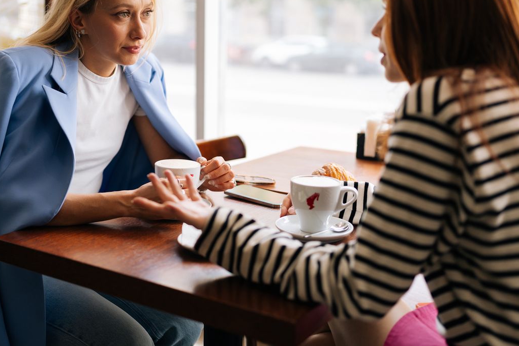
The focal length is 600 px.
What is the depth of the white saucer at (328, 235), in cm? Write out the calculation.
Edges: (275, 226), (353, 229)
Real span ≈ 14.5 cm
Span in the image = √((353 − 275)² + (229 − 226)²) = 78 px
Depth = focal length × real span ÷ span in the image = 600 × 14.5 ÷ 78 = 111.5 cm
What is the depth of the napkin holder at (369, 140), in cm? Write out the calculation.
Edges: (372, 119), (366, 160)
Real span ≈ 13.3 cm
Span in the image = √((372 − 366)² + (160 − 119)²) = 41 px
Depth = focal length × real span ÷ span in the image = 600 × 13.3 ÷ 41 = 194.6 cm
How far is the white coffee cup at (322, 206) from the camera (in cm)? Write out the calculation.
Edges: (289, 195), (357, 195)
Real span ≈ 12.2 cm
Span in the image = 357 − 289 = 68 px
Depth = focal length × real span ÷ span in the image = 600 × 12.2 ÷ 68 = 107.6 cm
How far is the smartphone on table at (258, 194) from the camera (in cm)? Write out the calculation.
Edges: (226, 190), (281, 204)
Real span ≈ 13.5 cm
Span in the image = √((281 − 226)² + (204 − 190)²) = 57 px
Depth = focal length × real span ÷ span in the image = 600 × 13.5 ÷ 57 = 142.1 cm
